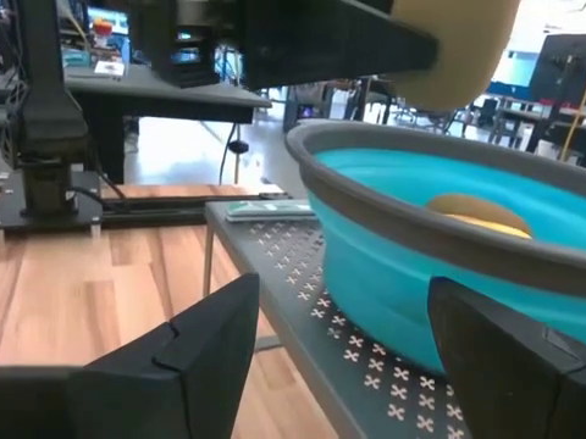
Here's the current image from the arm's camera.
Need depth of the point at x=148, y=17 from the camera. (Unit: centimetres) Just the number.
14.9
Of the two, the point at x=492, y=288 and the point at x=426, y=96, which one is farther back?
point at x=426, y=96
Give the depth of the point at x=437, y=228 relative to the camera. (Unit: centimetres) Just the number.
11.1
